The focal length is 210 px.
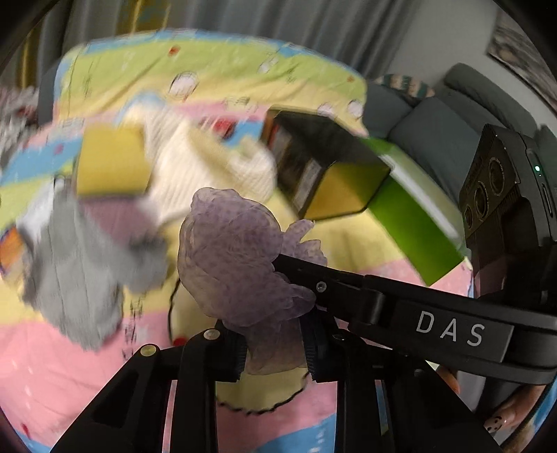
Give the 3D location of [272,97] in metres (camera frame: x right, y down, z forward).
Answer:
(-0.012, -0.376, 0.484)

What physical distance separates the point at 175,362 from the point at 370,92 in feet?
3.015

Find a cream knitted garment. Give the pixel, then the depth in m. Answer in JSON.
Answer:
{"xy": [195, 167], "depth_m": 0.182}

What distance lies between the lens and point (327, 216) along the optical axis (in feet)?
0.867

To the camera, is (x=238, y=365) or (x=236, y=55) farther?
(x=236, y=55)

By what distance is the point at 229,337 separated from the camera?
0.082m

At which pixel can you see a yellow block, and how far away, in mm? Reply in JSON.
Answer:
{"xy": [111, 160], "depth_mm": 120}

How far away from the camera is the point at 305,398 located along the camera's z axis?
5.08 inches

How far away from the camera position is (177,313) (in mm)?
150

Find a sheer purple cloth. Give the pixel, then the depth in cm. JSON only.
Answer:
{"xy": [230, 251], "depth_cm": 9.7}

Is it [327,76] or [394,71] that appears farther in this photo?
[394,71]

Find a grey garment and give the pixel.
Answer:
(80, 265)

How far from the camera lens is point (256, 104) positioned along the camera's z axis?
46.5 cm

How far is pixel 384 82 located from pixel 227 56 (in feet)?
2.670

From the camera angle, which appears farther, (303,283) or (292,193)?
(292,193)

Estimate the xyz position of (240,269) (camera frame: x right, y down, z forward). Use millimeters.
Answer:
(-16, 14, 95)

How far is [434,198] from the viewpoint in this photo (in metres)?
0.350

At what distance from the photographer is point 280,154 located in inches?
9.72

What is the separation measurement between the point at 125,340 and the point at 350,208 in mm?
289

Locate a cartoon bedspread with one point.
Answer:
[52,366]

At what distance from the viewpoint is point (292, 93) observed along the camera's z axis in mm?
497

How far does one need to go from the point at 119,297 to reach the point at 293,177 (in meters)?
0.213
